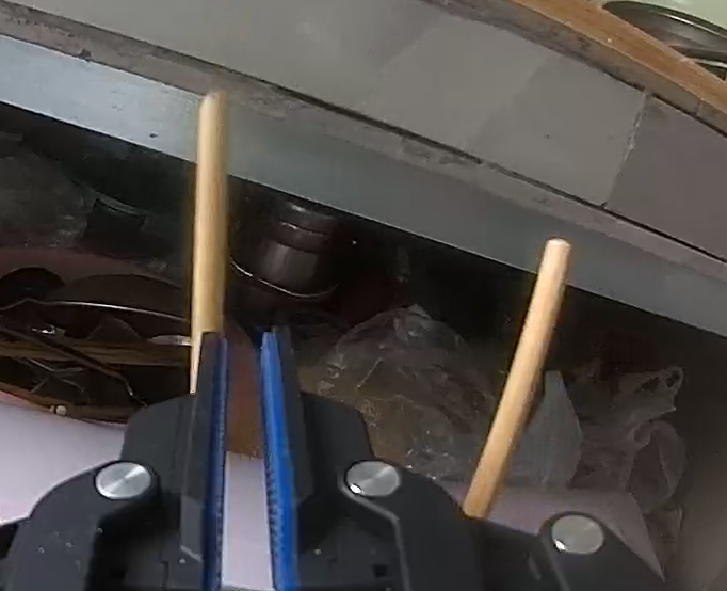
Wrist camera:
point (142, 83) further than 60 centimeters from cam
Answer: No
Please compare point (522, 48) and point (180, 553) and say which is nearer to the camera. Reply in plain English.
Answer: Point (180, 553) is closest.
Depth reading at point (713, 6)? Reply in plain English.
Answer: Roughly 43.2 centimeters from the viewpoint.
